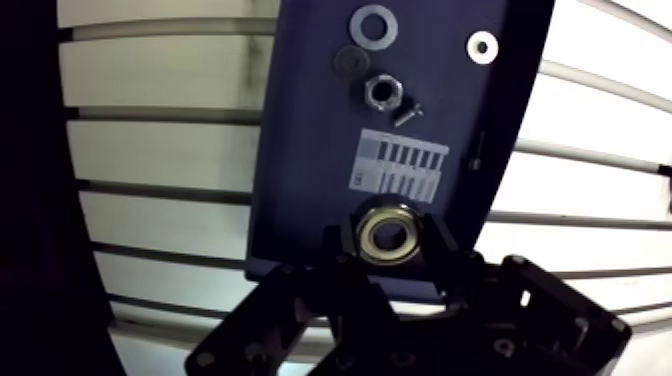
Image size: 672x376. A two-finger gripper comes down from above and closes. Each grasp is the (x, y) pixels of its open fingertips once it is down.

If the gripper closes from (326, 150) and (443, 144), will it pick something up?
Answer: No

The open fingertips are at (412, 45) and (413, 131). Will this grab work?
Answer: No

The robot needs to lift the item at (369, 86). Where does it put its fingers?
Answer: [[348, 113], [414, 68]]

